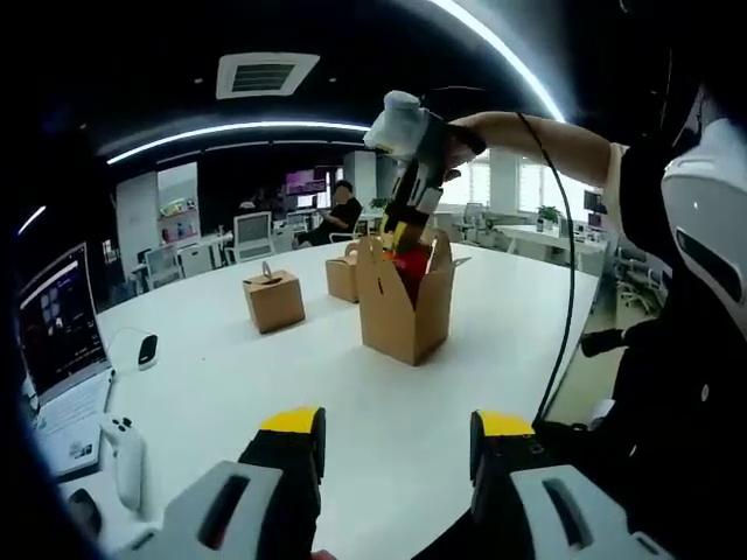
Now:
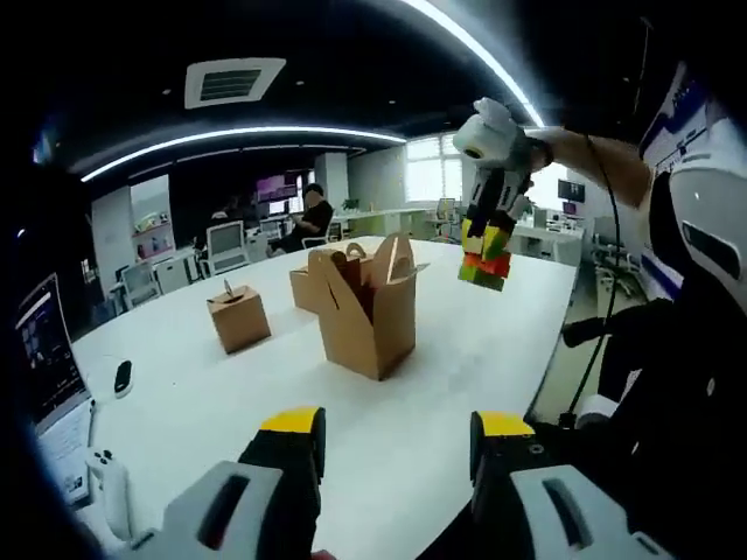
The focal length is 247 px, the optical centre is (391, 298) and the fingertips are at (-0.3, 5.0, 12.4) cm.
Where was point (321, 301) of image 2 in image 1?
[366, 285]
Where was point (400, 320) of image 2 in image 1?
[438, 309]
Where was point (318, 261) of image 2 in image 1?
[367, 246]
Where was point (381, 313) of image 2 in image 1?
[424, 300]
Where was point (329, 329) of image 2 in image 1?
[369, 314]
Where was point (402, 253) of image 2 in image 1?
[441, 247]
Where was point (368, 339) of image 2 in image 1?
[409, 324]
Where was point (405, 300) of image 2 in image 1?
[444, 291]
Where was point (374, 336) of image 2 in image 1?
[415, 322]
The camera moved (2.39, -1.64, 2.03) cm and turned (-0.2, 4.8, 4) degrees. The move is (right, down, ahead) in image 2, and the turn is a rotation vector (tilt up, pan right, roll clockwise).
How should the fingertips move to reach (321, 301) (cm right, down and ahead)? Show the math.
Same point in image 1: (366, 285)
Lens distortion: too large to triangulate
Depth ≈ 29.6 cm
Right of the camera ≈ -8.6 cm
Down from the camera ≈ 0.3 cm
Offset = (right, down, depth) − fingertips = (-8.6, 0.3, 29.6) − (-0.3, 5.0, 12.4) = (-8.3, -4.7, 17.2) cm
Between the fingers? no
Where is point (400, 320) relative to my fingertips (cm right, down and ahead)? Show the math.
Same point in image 1: (438, 309)
Lens distortion: small
Without the rotation = (438, 309) rotated by (0.2, -4.8, -4) degrees = (417, 305)
Disparity in x = 417 − 400 = 17 px
Pixels from centre = 417 − 391 = 26 px
Depth = (focal length × move right − pixels from centre × move ahead) ÷ disparity = (247 × 2.39 − 26 × 2.03) ÷ 17 = (590.33 − 52.78) ÷ 17 = 537.55 ÷ 17 = 31.6 cm
Right of the camera ≈ 1.3 cm
Down from the camera ≈ 2.7 cm
Offset = (right, down, depth) − fingertips = (1.3, 2.7, 31.6) − (-0.3, 5.0, 12.4) = (1.6, -2.3, 19.2) cm
Between the fingers? no
